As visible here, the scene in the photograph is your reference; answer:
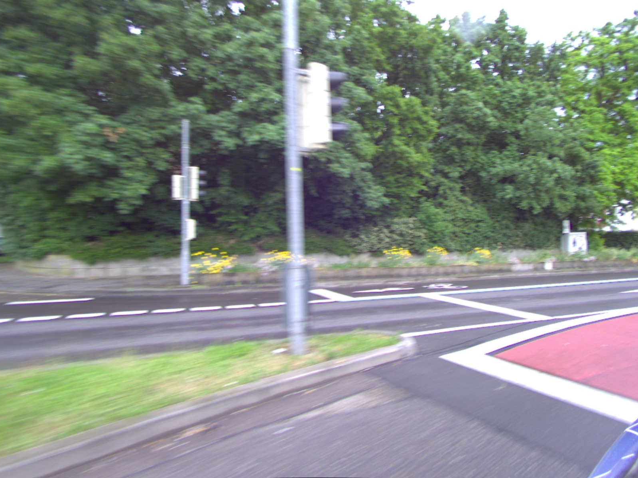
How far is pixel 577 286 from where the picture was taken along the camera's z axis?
38.7 ft

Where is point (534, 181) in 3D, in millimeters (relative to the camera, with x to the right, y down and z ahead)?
(10280, -2630, 18767)

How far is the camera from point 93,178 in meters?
12.0

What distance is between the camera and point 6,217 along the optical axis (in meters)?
12.2

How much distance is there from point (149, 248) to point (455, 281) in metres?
10.0

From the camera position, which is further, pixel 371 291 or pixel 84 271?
pixel 84 271

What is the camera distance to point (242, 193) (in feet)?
46.8

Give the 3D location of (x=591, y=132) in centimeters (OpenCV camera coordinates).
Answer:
(1539, -582, 2225)

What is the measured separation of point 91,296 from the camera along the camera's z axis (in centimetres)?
928

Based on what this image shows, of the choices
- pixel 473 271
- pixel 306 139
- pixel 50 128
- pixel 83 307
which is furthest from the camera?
pixel 473 271

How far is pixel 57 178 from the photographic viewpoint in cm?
981

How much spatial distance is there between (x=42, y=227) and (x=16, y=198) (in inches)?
41.1

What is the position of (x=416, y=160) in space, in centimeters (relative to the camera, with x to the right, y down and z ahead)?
(427, -328, 1713)

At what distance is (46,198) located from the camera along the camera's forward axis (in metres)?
11.3

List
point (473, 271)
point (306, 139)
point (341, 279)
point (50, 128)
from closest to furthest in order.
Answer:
point (306, 139) < point (50, 128) < point (341, 279) < point (473, 271)

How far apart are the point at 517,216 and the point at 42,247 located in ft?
81.1

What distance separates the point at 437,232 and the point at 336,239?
511 centimetres

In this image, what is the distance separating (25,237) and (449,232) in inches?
654

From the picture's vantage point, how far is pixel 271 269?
11.1 m

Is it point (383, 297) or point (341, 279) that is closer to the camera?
point (383, 297)

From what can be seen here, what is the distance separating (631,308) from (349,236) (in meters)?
10.5

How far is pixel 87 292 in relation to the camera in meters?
9.42

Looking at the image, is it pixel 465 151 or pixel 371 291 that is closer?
pixel 371 291
